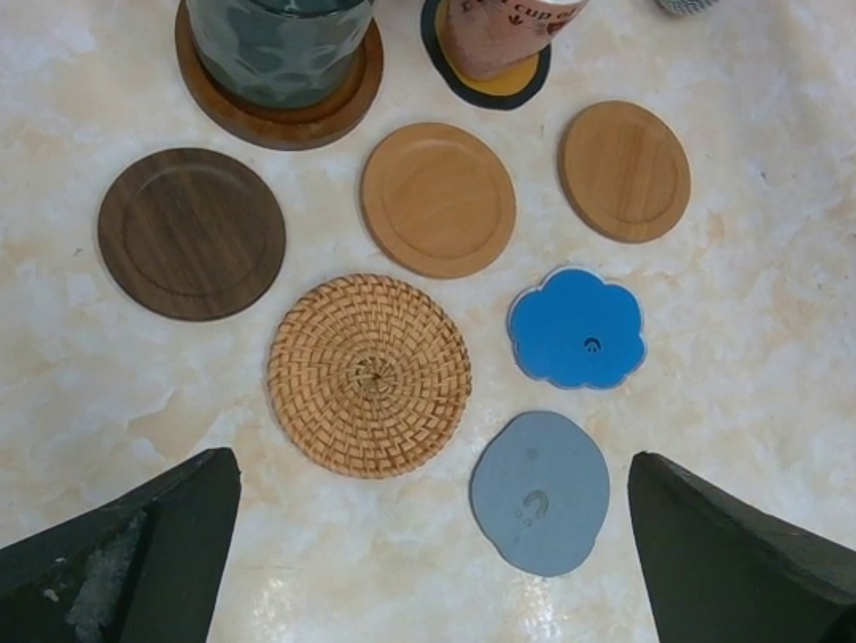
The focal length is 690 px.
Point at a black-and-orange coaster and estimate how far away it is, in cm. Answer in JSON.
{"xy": [503, 94], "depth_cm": 40.9}
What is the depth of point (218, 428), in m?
0.341
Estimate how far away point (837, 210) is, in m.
0.473
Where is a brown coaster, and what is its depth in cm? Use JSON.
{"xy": [368, 366], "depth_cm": 36.1}
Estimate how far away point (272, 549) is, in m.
0.341
